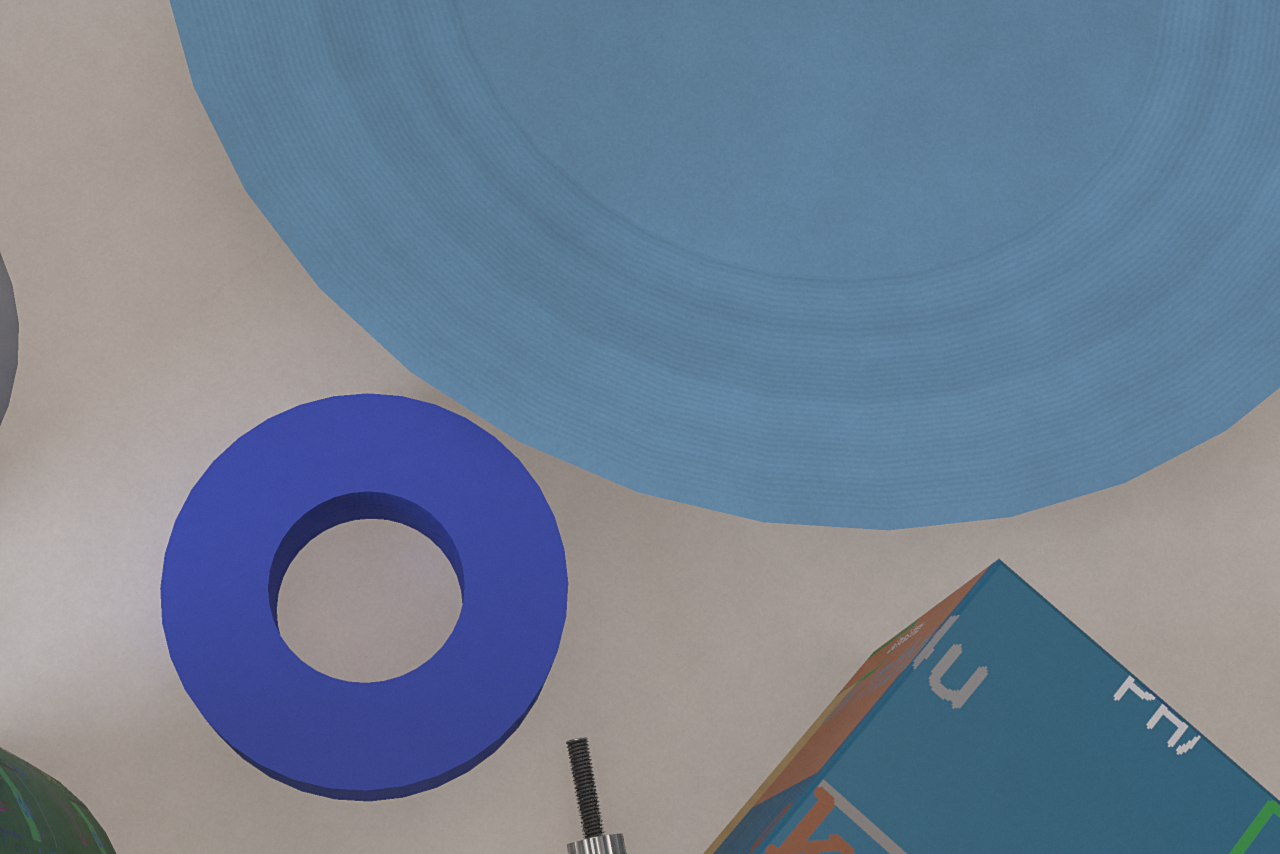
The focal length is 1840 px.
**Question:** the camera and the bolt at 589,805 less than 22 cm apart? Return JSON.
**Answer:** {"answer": false}

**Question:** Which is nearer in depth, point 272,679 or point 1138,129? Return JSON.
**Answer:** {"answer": "point 272,679"}

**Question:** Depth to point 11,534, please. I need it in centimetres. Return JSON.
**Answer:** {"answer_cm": 31.7}

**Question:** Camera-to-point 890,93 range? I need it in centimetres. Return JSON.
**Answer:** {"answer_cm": 35.6}

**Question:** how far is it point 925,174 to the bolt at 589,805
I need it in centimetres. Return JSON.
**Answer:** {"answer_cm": 13.6}

